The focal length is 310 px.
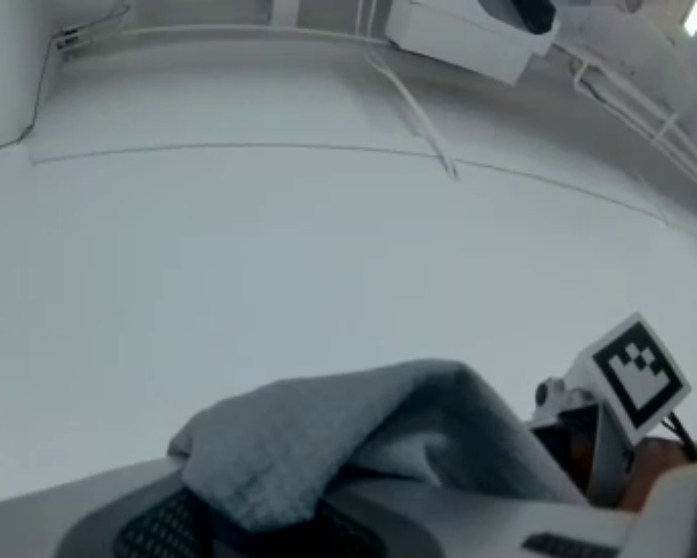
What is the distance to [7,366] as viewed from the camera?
0.399 meters

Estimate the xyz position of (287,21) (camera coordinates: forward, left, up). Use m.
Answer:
(1.497, 0.237, 1.481)

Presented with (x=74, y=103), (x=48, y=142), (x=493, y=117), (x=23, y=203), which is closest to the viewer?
(x=23, y=203)

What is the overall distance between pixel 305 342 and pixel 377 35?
6.361 feet

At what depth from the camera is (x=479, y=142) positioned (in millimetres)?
1535

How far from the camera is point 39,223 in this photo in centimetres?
61.1

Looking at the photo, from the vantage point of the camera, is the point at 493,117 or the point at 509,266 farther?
the point at 493,117

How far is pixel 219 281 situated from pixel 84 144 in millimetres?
833

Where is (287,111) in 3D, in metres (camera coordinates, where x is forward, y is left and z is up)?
(1.209, 0.219, 0.706)

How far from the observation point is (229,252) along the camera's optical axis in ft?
2.521

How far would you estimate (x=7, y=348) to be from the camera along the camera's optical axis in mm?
418

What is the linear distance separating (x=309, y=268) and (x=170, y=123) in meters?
0.827

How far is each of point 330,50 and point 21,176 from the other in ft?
5.637

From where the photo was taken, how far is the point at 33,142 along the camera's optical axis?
75.8cm

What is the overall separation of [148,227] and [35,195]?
47.4cm

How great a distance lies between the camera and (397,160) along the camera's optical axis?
1.212 meters

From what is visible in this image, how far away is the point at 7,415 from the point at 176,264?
55.8 centimetres

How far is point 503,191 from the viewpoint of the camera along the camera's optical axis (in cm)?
134.4

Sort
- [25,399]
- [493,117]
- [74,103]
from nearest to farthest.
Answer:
[25,399] → [74,103] → [493,117]

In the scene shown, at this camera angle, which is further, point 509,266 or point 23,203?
point 509,266

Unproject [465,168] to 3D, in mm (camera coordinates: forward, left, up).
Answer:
(1335, -506, 460)

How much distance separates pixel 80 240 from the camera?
0.635 metres

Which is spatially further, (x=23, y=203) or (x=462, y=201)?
(x=462, y=201)
